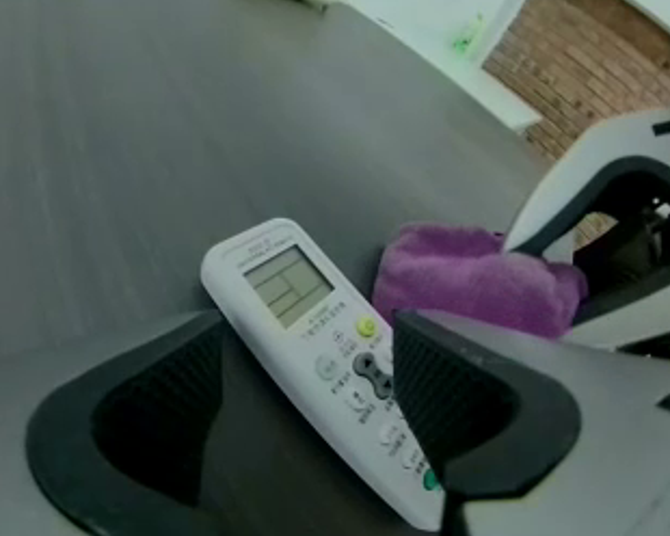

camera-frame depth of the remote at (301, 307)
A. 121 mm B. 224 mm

A

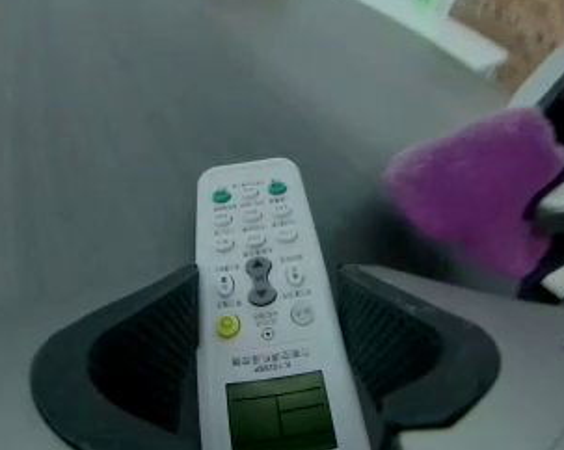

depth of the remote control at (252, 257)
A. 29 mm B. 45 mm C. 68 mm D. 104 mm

D

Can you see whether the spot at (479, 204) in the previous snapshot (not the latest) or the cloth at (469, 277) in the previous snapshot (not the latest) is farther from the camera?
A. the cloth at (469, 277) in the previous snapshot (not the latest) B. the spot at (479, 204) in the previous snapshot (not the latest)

B

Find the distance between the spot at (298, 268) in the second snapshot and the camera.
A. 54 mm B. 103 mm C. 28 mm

B

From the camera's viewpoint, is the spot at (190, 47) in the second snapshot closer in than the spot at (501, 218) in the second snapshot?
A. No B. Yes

A

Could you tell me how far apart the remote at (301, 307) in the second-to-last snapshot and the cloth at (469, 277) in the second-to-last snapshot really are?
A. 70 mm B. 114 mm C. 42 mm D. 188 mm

A

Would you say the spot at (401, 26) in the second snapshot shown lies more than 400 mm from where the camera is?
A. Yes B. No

A

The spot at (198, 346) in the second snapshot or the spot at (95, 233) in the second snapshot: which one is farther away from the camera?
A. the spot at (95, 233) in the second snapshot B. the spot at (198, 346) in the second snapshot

A

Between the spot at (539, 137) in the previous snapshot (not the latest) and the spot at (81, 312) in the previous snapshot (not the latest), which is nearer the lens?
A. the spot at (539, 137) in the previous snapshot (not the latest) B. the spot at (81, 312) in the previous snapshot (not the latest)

B

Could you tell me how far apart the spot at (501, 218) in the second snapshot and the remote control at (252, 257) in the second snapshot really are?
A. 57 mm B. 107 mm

B

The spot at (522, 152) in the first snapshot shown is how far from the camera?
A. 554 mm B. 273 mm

A

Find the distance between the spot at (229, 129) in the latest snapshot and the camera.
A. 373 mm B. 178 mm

B

